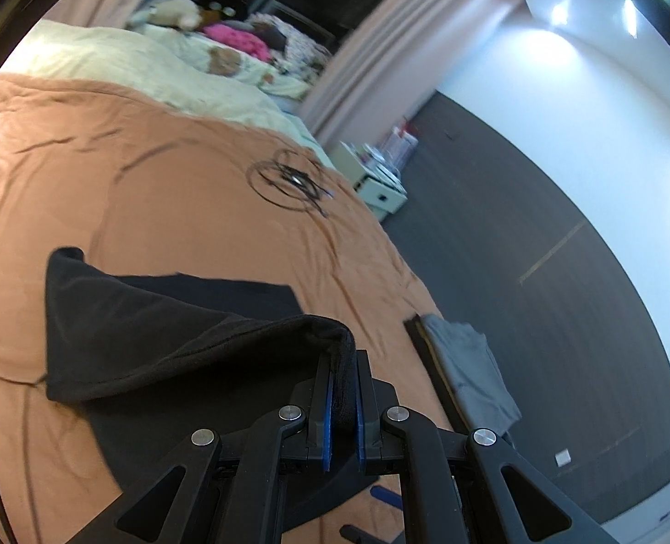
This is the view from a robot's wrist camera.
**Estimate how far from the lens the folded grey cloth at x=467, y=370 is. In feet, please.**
2.0ft

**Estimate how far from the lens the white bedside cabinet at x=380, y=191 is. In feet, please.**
5.4ft

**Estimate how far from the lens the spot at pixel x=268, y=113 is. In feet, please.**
3.0ft

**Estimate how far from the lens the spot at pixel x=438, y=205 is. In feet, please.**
5.5ft

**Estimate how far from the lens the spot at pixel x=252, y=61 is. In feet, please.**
3.8ft

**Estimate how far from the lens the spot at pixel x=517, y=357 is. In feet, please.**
4.2ft

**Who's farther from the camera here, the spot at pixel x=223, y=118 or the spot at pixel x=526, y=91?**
The spot at pixel x=526, y=91

